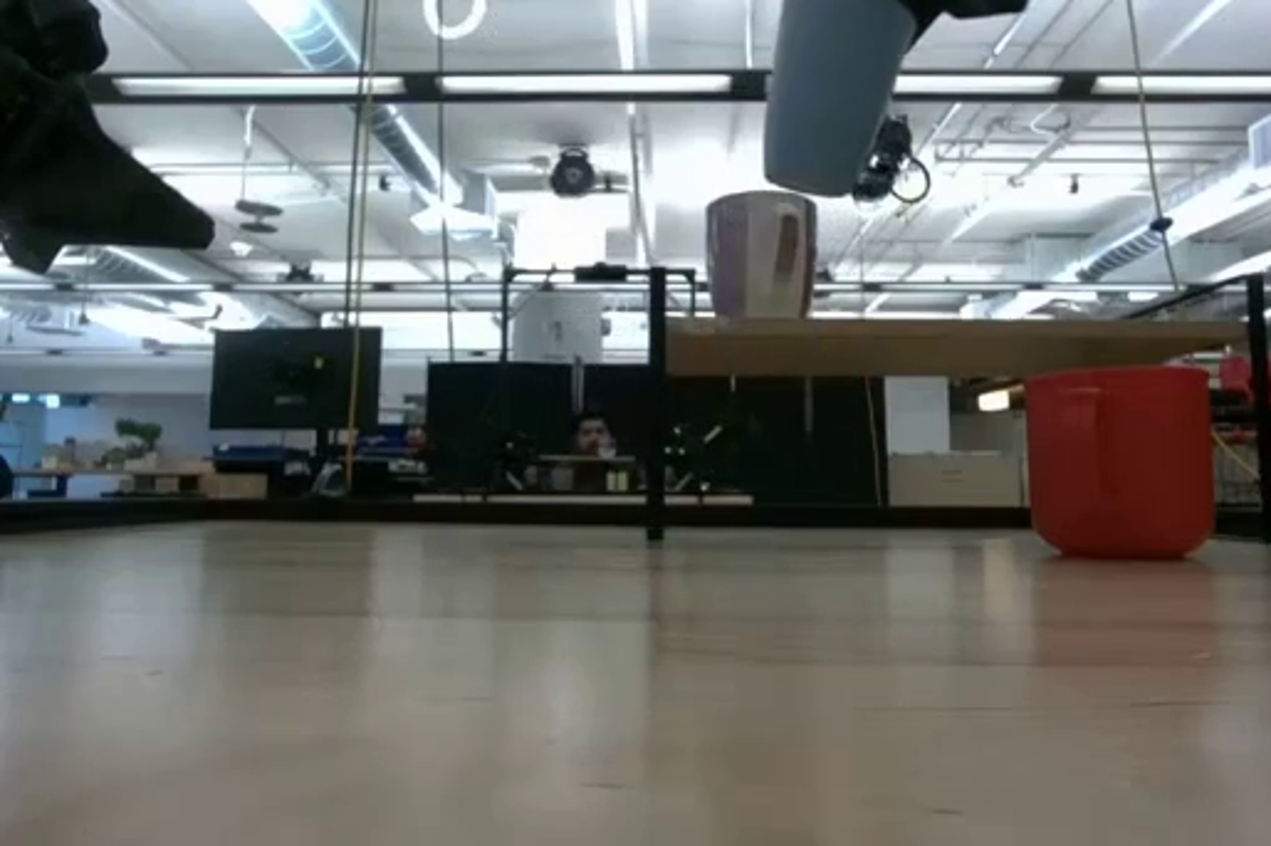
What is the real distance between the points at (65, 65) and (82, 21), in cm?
2.8
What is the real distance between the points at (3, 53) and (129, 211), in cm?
7.9
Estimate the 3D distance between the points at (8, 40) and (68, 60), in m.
0.043
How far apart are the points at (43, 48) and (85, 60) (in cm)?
3.1
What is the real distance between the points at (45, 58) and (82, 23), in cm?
2.4
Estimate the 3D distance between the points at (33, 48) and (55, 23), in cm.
1.6
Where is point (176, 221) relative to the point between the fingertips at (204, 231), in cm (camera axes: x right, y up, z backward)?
-0.4, 0.1, 1.6
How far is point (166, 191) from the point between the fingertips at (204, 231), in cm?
2.4
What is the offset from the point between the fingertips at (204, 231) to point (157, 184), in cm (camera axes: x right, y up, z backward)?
-1.1, 1.8, 2.0
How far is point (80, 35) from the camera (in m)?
0.391
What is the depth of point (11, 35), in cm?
35.5
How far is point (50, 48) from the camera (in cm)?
38.1
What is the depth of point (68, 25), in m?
0.379
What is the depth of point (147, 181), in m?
0.373
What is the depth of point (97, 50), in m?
0.409
